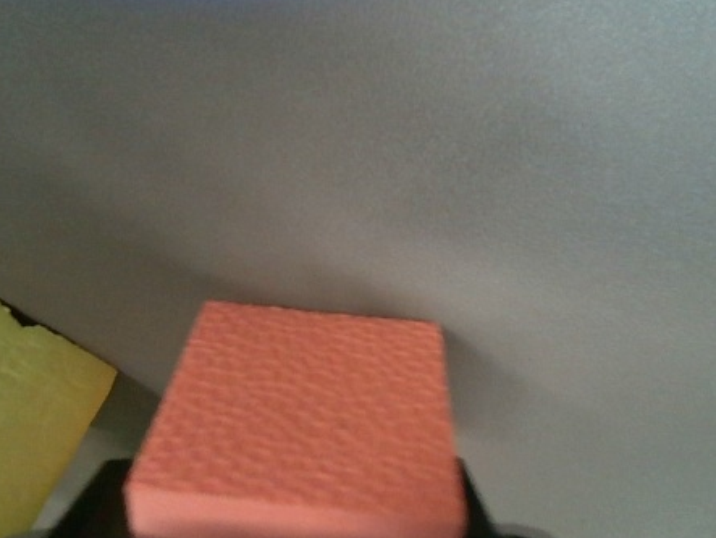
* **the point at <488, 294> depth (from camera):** 6.0 inches.
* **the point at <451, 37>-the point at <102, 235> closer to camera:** The point at <451, 37>.
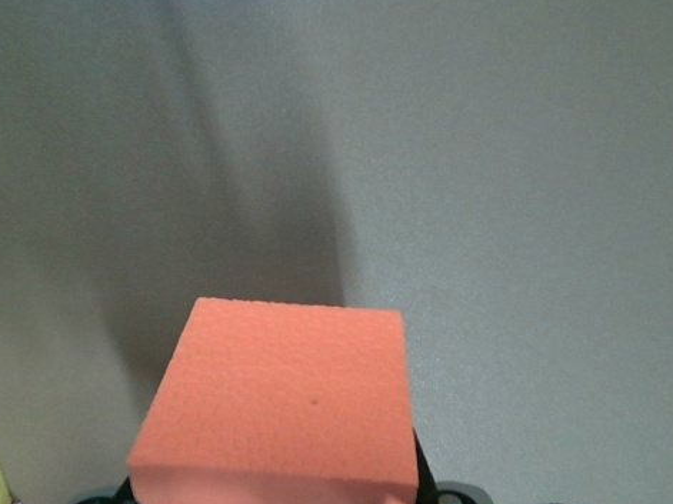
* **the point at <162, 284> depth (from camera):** 7.6 inches.
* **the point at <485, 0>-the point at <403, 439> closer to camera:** The point at <403, 439>.
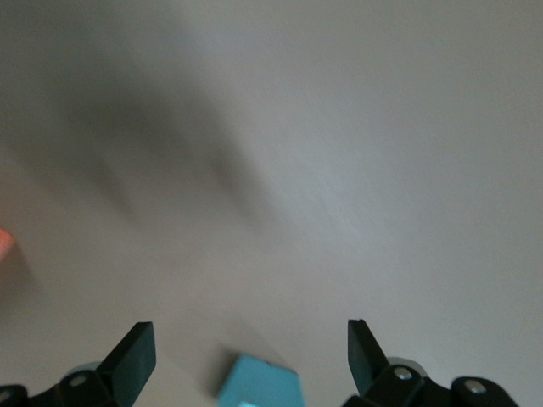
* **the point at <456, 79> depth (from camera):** 10.6 inches.
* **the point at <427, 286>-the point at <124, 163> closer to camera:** The point at <124, 163>.
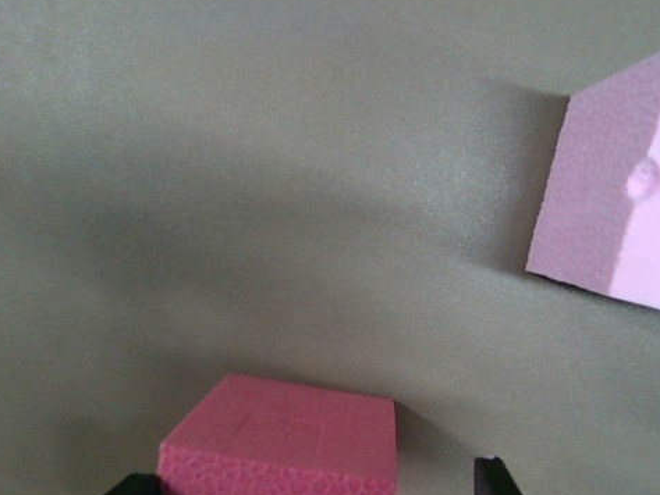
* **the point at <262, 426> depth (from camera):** 5.9 inches.
